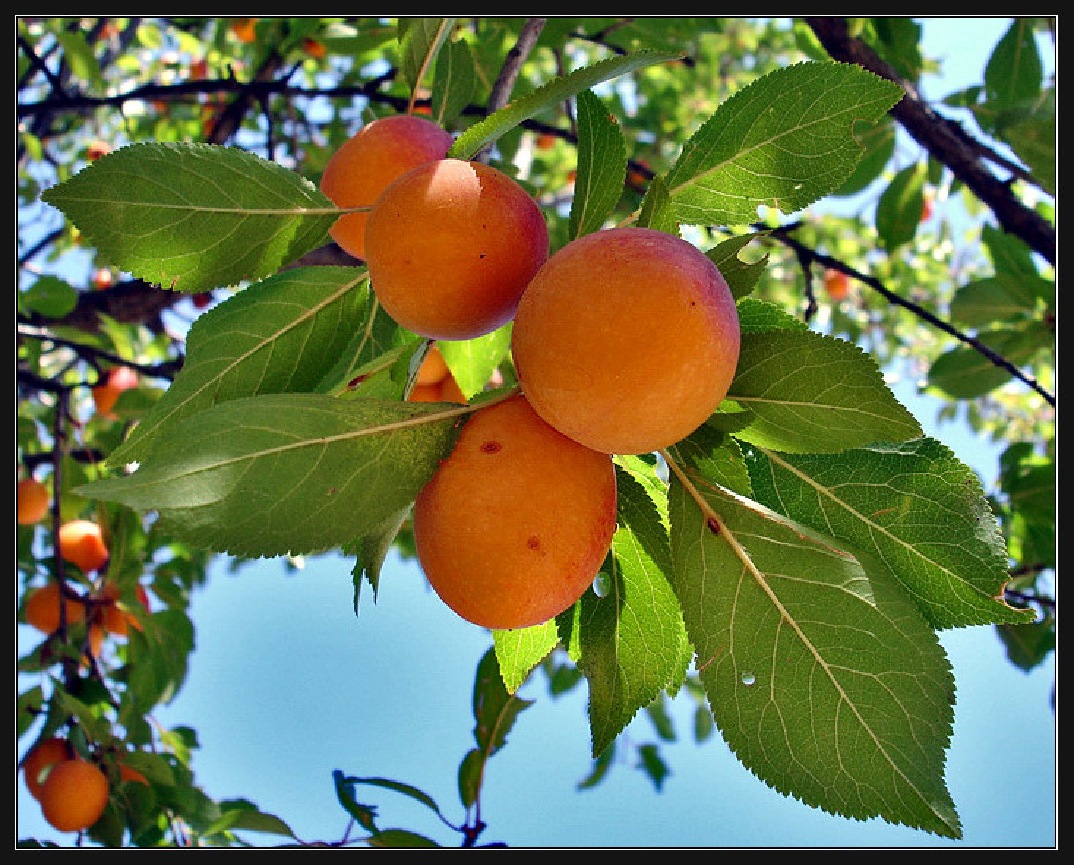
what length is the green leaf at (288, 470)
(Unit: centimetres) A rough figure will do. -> around 7 cm
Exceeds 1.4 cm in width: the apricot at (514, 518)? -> yep
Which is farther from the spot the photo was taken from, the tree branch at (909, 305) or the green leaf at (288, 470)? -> the tree branch
